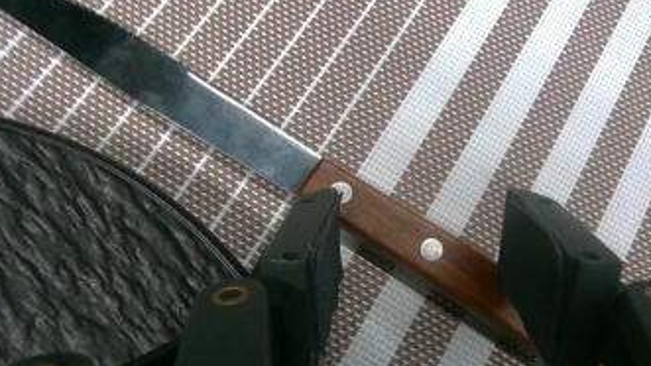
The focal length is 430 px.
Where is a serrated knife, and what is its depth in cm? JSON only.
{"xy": [266, 150], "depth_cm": 11.9}
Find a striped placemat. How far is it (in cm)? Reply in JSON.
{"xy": [600, 105], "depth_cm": 13.2}
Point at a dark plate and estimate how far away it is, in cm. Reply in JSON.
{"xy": [59, 252], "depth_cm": 9.3}
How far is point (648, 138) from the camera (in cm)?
13.0
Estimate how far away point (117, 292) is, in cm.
9.2
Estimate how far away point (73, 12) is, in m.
0.12
